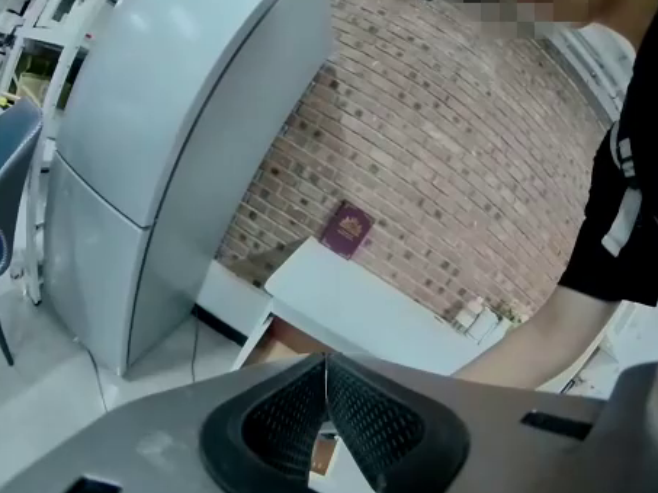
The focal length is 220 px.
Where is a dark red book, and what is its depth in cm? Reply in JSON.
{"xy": [350, 223], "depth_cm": 92.4}
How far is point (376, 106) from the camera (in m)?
0.848
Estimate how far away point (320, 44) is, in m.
0.628
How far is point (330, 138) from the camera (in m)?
0.897
